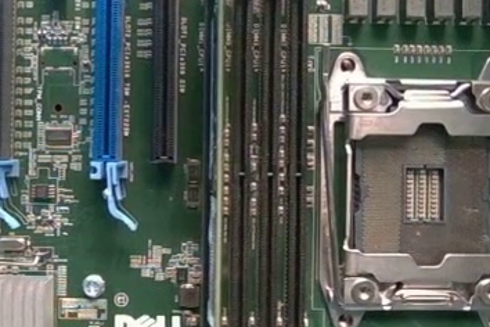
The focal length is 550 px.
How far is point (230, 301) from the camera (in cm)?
19.8
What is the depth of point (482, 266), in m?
0.197
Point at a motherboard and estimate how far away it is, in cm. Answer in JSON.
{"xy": [170, 85], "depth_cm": 19.7}
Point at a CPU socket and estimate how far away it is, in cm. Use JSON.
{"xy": [420, 223], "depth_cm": 19.9}
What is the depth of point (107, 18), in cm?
19.5
